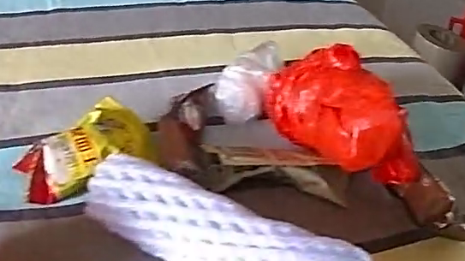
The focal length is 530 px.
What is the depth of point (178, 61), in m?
0.334
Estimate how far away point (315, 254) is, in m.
0.182
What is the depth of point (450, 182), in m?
0.266
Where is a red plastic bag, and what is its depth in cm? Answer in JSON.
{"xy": [324, 102], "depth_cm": 22.0}
